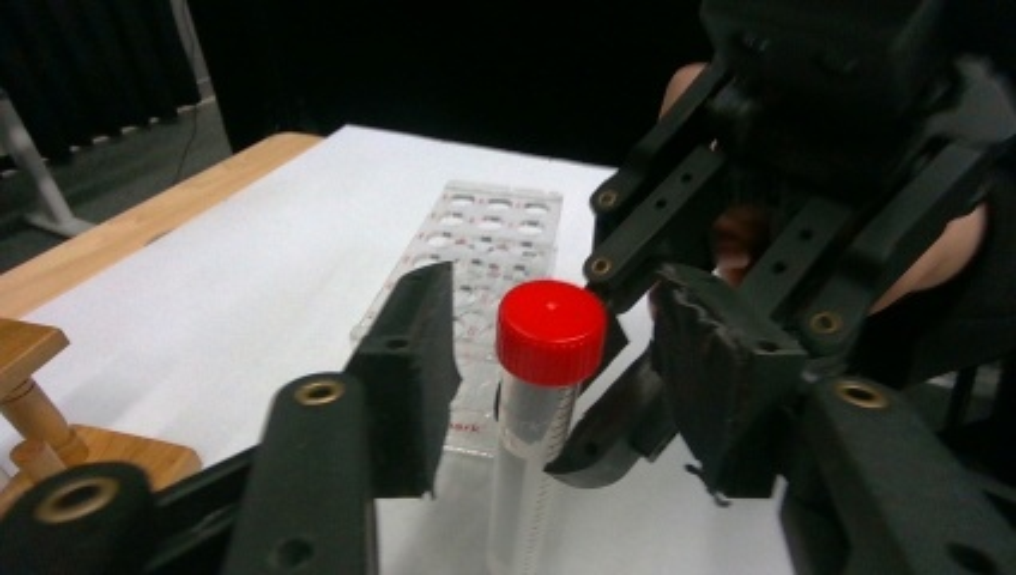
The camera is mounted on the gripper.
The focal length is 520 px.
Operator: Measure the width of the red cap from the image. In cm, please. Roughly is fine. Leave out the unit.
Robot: 2
